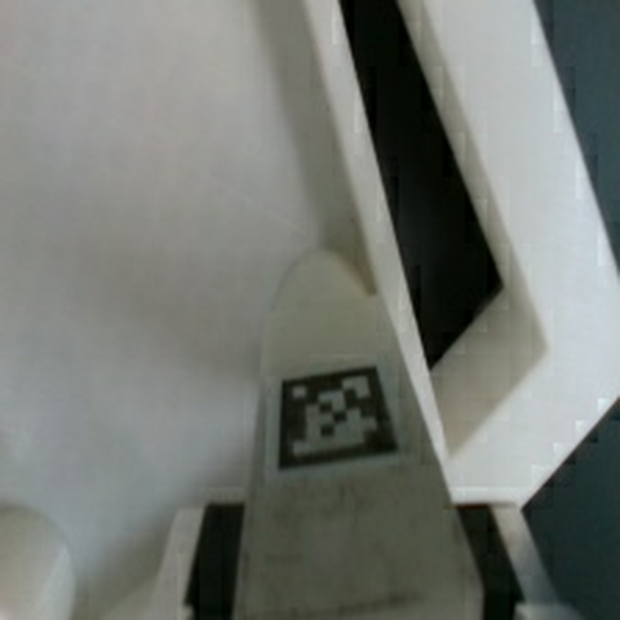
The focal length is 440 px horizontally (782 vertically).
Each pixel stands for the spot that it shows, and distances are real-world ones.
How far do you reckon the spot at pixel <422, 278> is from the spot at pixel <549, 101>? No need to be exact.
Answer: Approx. 2 inches
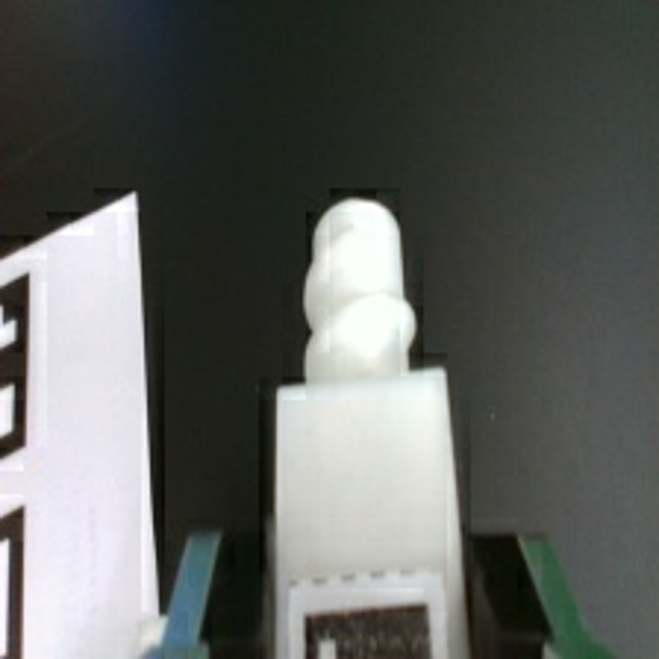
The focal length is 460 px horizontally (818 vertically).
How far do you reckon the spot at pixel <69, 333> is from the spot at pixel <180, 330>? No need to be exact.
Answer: Approx. 2 inches
